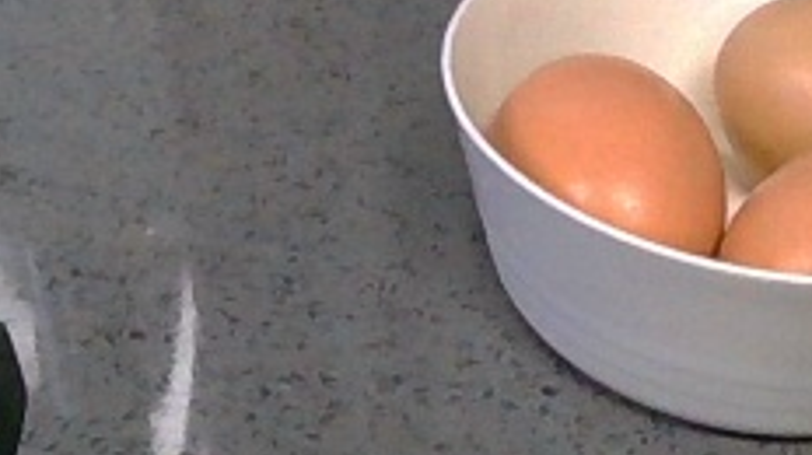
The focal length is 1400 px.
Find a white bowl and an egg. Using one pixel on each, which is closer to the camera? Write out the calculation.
White bowl: at (743, 348), depth ≈ 21.3 cm
Egg: at (596, 127), depth ≈ 24.3 cm
Comparison: 21.3 < 24.3
Closer to the camera: white bowl
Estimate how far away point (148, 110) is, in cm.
32.0
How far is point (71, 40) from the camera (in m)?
0.35
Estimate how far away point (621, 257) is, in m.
0.21
